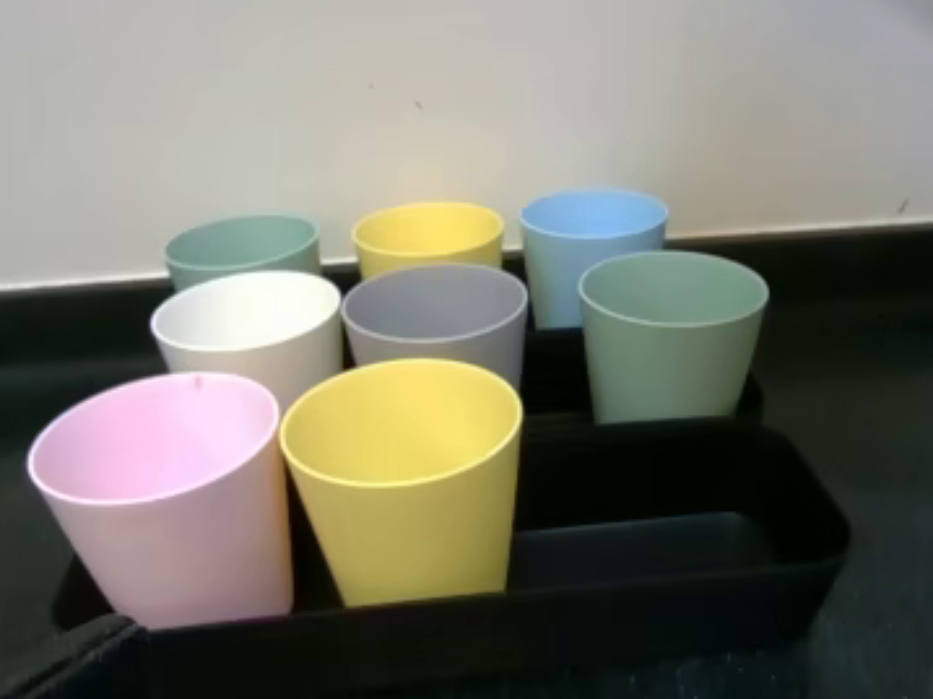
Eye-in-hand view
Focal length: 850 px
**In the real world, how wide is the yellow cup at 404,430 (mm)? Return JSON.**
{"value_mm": 64}

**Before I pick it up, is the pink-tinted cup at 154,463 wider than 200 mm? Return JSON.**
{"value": false}

